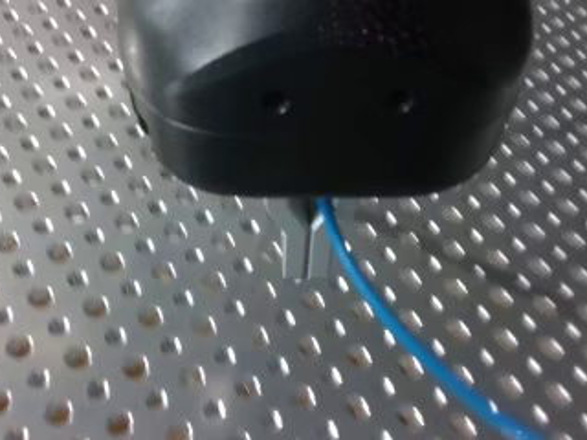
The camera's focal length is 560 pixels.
Measured from the camera, the closer of the surface at 63,252 and the surface at 362,226 is the surface at 63,252.
The distance between the lens and the surface at 116,164 is 24.2 cm.
The range from the camera to the surface at 371,250 is 24.2 cm.
From the viewpoint of this photo, the surface at 39,186 is 22.6 cm away.
The distance separating the surface at 63,252 and the surface at 371,250 is roughly 12.6 cm.
The surface at 406,314 lies at roughly 22.7 cm from the camera.
